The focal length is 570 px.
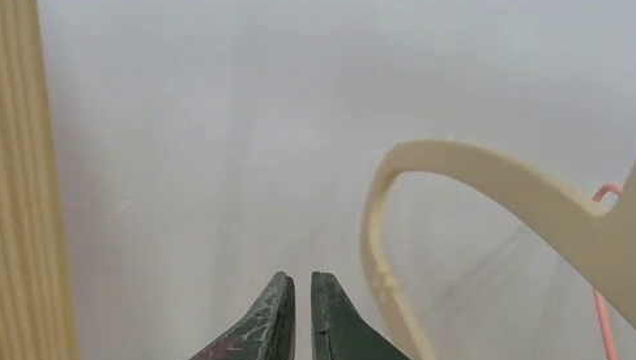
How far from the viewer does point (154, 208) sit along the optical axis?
0.499 m

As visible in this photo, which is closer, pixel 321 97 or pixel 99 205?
pixel 321 97

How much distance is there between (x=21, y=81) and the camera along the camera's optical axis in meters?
0.190

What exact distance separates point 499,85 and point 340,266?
18.8 cm

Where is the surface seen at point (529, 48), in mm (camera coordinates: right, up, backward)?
(131, 81, -352)

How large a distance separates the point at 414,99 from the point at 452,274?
0.444 ft

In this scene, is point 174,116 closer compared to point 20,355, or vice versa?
point 20,355

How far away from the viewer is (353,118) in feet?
1.331

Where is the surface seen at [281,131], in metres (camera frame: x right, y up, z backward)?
(-0.028, 0.036, -0.428)

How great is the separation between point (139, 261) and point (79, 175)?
0.096 m

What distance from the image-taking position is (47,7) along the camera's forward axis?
44.8 cm

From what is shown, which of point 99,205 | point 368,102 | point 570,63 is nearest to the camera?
point 570,63

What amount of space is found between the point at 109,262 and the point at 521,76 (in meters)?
0.409

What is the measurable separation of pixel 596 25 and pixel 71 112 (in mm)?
406

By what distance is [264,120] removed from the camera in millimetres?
430

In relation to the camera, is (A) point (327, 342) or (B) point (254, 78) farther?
(B) point (254, 78)

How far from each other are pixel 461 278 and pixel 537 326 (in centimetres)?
6.6

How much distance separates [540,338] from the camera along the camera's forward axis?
1.363ft

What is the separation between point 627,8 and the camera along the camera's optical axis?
328 millimetres

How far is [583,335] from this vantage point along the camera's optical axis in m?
0.403

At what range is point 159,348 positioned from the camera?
0.575 metres

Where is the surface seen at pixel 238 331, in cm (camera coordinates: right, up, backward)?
(-1.4, -2.7, -10.0)

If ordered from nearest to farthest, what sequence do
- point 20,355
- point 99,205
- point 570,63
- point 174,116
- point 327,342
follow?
point 327,342 < point 20,355 < point 570,63 < point 174,116 < point 99,205
